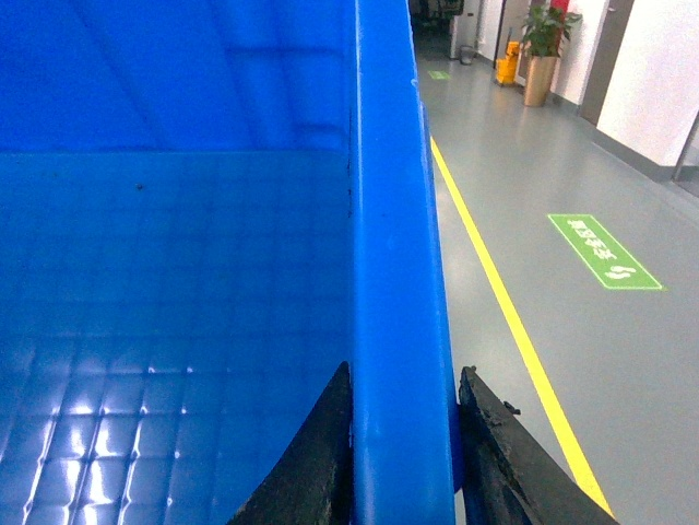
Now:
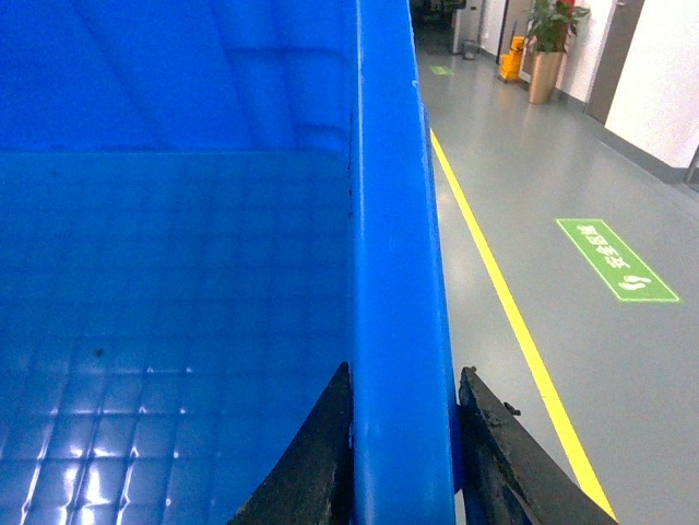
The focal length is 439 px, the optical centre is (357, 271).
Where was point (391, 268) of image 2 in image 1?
moved
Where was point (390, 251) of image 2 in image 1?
moved
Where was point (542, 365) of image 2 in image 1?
[532, 347]
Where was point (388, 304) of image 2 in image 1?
moved
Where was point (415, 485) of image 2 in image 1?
on the gripper
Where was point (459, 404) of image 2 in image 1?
on the gripper
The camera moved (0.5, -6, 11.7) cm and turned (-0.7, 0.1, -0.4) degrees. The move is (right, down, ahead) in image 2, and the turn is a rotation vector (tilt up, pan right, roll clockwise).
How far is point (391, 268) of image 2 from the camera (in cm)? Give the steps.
Same point in image 1: it moved, so can't triangulate
Depth by eye ≈ 8.4 cm
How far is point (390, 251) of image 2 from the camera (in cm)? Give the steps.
Same point in image 1: it moved, so can't triangulate
Depth by eye ≈ 8.5 cm
